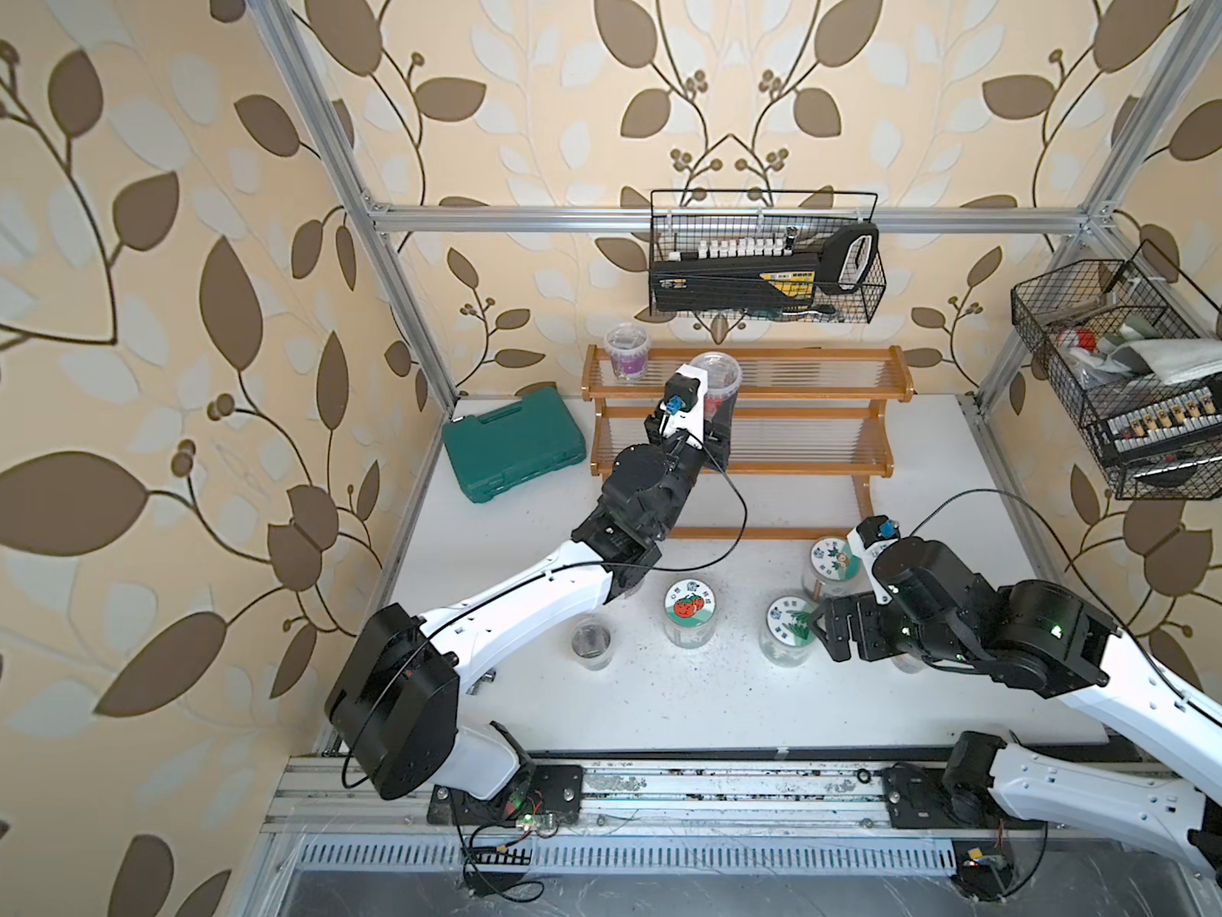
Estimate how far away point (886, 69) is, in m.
0.785
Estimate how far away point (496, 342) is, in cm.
114.9
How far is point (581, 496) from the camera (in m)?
1.069
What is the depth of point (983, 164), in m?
0.877
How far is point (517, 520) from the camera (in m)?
1.057
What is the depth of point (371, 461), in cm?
99.2
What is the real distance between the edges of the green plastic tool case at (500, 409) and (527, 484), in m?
0.189
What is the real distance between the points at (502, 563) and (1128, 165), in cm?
105.0
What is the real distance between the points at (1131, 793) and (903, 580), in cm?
31.0
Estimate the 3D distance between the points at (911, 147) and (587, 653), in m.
0.908
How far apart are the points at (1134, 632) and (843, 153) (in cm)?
86.0
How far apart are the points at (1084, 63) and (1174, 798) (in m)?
0.896
